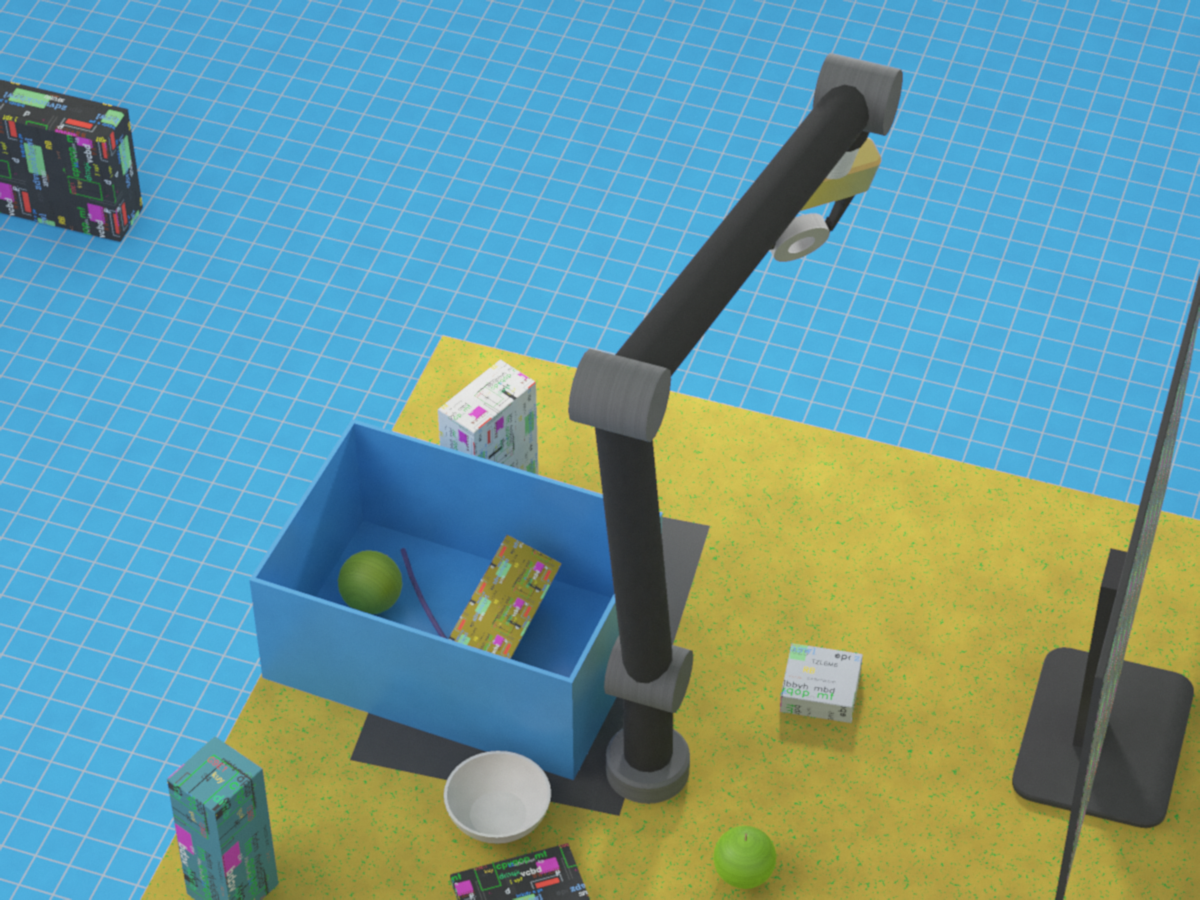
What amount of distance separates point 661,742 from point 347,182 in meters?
2.127

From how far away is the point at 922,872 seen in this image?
3311 mm

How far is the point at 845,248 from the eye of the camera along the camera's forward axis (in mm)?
5132

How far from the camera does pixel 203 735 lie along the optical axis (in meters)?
4.446

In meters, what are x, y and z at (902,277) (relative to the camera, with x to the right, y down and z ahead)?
(0.496, -0.283, 5.084)

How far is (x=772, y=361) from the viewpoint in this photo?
195.04 inches

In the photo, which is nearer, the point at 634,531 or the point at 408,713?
the point at 634,531

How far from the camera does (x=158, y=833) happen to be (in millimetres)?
4330

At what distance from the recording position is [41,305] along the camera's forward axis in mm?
5048

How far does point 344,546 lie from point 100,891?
90.3 centimetres

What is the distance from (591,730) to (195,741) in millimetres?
1183

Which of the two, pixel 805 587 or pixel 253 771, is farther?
pixel 805 587

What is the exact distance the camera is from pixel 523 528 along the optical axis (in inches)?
139.48

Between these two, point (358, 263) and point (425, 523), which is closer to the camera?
point (425, 523)

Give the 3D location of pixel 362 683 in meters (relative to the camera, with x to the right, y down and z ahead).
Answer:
(-0.262, 0.258, 3.424)

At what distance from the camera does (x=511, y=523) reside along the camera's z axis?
11.631 ft

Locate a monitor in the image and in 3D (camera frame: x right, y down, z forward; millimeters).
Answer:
(1140, 690), at (604, 269, 3465)

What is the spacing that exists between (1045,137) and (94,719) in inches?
76.79
